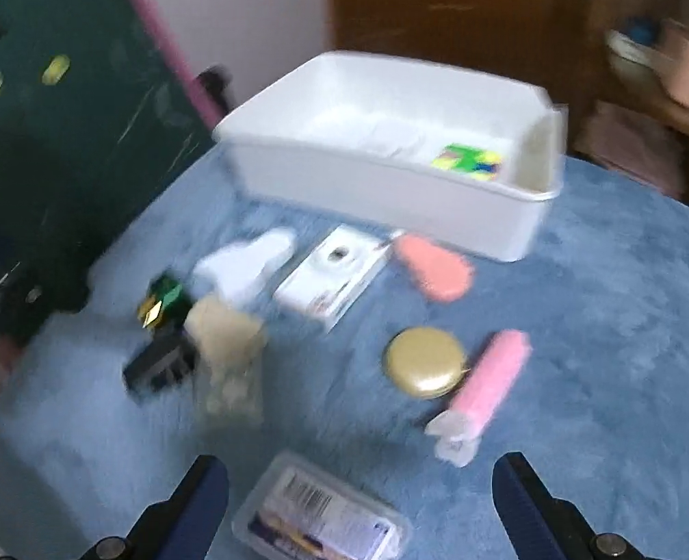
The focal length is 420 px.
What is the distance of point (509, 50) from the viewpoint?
3.689ft

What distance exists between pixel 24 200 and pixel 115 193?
14.4 cm

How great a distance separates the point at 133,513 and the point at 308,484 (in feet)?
0.429

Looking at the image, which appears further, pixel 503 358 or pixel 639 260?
pixel 639 260

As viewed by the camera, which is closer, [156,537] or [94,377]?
[156,537]

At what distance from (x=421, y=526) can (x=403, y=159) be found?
0.851 feet

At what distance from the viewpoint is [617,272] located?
1.119 ft

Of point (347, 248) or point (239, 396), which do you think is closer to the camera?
point (239, 396)

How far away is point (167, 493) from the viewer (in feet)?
0.766

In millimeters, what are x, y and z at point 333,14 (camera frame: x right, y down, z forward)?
(-48, -946, 1282)

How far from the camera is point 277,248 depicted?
1.168ft

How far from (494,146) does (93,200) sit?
53.8 cm

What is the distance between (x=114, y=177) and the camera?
0.541 m

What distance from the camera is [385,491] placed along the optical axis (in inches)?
9.08

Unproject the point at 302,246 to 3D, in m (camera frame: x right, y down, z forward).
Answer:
(-0.037, -0.030, 0.377)

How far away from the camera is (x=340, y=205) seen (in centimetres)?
38.5

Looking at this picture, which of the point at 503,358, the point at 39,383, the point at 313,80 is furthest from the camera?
the point at 313,80

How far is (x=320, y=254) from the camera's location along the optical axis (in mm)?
338

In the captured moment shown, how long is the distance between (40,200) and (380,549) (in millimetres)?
559

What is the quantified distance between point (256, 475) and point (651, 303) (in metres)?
0.363

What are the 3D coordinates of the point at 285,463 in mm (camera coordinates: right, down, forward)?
(-34, 102, 219)

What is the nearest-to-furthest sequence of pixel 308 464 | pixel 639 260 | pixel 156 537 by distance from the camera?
pixel 156 537 < pixel 308 464 < pixel 639 260

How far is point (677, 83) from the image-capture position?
1.921ft
